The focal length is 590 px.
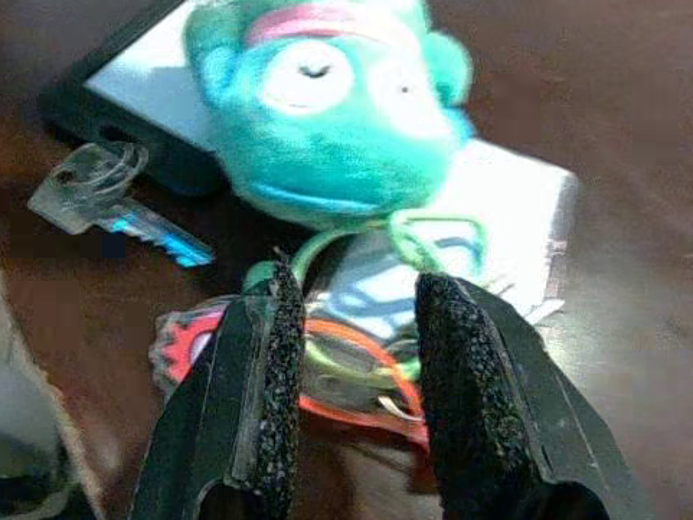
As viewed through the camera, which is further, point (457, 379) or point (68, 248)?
point (68, 248)

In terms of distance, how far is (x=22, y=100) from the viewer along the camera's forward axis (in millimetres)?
186

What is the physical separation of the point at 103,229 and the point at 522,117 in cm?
14.8

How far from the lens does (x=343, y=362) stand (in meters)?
0.149

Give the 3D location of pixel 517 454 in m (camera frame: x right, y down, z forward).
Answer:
(0.020, 0.023, 0.071)

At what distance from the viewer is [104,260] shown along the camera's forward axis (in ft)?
0.533

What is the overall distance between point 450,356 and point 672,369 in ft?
0.369

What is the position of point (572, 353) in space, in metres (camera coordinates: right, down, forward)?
(0.064, 0.026, 0.170)

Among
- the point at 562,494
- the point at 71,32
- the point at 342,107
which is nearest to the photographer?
the point at 562,494

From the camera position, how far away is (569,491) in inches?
2.67

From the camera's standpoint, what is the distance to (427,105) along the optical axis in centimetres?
14.9

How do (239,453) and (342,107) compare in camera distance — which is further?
(342,107)

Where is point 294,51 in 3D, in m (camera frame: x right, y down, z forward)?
(-0.013, -0.052, 0.143)

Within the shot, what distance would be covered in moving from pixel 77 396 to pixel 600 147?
0.186 m

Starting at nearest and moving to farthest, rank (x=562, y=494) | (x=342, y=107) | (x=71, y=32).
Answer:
1. (x=562, y=494)
2. (x=342, y=107)
3. (x=71, y=32)

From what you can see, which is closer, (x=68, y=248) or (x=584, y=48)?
(x=68, y=248)

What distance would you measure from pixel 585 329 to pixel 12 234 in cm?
16.8

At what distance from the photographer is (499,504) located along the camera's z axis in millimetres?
73

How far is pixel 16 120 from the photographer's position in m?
0.181

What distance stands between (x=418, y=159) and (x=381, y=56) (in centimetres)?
2.9

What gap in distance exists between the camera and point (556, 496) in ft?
0.224

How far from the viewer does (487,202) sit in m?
0.189

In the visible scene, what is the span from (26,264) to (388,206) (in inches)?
4.00
